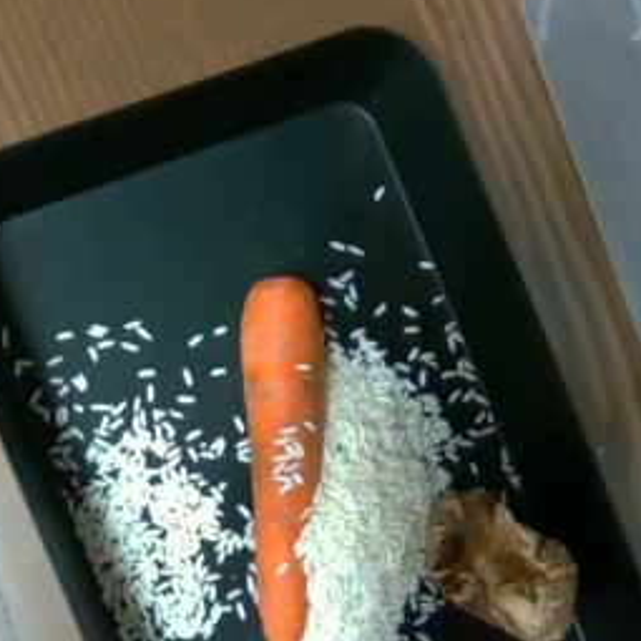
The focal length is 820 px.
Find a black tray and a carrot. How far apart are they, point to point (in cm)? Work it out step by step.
Black tray: pixel (111, 224), depth ≈ 30.8 cm
Carrot: pixel (285, 333), depth ≈ 29.0 cm
Gap across the image ≈ 7.7 cm
Depth gap = 30.8 - 29.0 = 1.8 cm
Distance = √(gap across the image² + depth gap²) = √(7.7² + 1.8²) = 7.9 cm
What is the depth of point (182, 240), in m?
0.312
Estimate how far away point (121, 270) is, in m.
0.308
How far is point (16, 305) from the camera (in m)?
0.303
